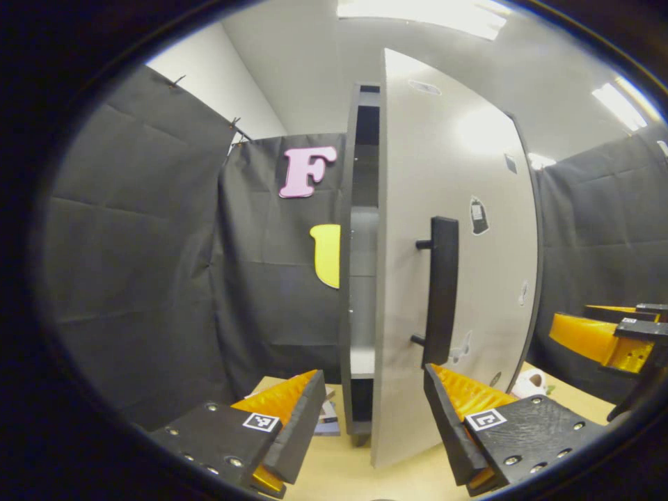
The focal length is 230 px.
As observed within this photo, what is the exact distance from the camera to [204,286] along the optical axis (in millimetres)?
885

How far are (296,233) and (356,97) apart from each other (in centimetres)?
72.4

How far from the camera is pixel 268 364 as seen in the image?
0.892m

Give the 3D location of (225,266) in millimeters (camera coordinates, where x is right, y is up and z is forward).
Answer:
(-515, -80, 965)

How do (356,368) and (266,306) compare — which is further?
(266,306)

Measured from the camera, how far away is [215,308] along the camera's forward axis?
0.931 metres

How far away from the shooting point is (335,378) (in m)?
0.864

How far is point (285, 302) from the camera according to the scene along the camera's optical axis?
93.2 cm

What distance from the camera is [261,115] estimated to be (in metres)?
1.934

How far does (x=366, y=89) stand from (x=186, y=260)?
3.117 ft

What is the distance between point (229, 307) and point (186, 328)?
0.820ft

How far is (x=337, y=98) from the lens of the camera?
1.905 meters

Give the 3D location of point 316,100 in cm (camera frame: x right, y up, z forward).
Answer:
(-28.3, 189.8, 196.5)

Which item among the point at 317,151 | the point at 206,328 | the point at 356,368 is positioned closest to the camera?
the point at 356,368

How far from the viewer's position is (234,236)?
991 mm

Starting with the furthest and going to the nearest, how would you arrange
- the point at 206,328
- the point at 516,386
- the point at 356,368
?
1. the point at 206,328
2. the point at 516,386
3. the point at 356,368

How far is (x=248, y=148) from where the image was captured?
112.4 centimetres

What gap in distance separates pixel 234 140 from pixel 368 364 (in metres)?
1.571

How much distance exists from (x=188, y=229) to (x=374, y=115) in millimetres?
886

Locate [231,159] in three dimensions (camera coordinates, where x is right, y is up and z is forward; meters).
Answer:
(-0.617, 0.589, 1.101)

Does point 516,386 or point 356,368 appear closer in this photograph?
point 356,368

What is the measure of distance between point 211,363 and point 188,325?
0.748 ft

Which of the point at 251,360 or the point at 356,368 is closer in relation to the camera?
the point at 356,368
